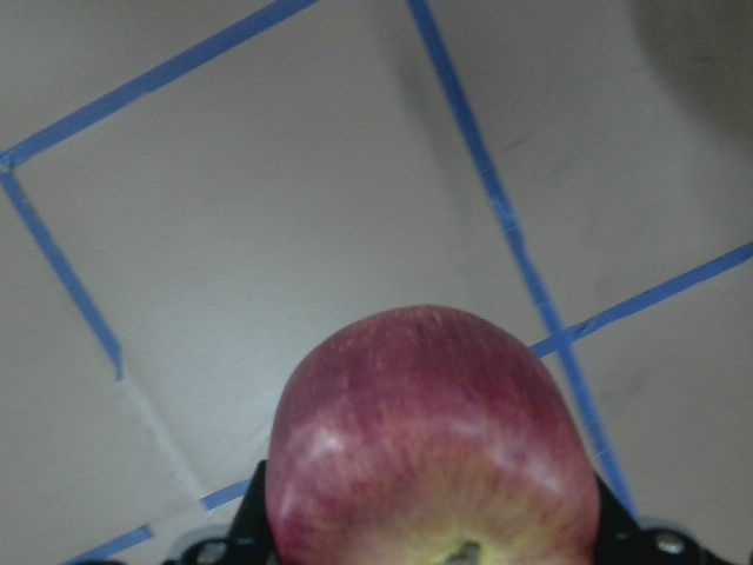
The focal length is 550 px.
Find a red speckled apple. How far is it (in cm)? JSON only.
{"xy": [425, 446], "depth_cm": 10.1}
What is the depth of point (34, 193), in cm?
31.2
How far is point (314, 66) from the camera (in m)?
0.300
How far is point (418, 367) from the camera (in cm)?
11.1
